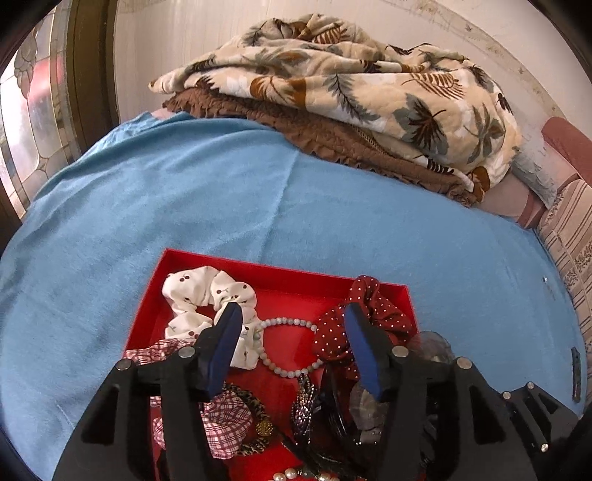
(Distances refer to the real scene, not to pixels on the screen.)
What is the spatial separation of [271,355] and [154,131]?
449 mm

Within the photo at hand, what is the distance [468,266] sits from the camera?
1.003ft

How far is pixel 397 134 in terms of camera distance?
369 millimetres

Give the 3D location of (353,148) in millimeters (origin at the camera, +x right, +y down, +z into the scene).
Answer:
(121, -206, 428)

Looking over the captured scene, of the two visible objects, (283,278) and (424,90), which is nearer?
(283,278)

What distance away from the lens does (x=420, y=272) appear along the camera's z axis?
0.907 feet

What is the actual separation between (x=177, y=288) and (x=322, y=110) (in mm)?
392

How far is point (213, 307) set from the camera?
0.566 feet

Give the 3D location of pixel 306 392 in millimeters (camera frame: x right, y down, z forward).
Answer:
(8, 97, 132)

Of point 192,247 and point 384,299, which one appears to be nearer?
point 384,299

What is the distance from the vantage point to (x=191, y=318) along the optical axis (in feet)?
0.489

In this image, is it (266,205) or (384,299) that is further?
(266,205)

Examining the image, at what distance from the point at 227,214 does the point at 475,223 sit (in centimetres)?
52.9

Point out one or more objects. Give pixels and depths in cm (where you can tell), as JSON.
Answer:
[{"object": "red tray", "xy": [259, 270], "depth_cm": 19.5}, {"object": "white scrunchie", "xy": [200, 296], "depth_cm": 16.3}, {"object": "dark red dotted scrunchie", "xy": [374, 314]}, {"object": "pale bead bracelet", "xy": [285, 325]}, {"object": "stained-glass window", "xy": [26, 111]}, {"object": "plaid scrunchie", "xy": [222, 426], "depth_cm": 9.8}]

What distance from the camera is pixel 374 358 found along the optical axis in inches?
2.85

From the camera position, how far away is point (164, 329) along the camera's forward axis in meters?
0.163

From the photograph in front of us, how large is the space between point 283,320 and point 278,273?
0.042 meters

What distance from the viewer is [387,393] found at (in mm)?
61
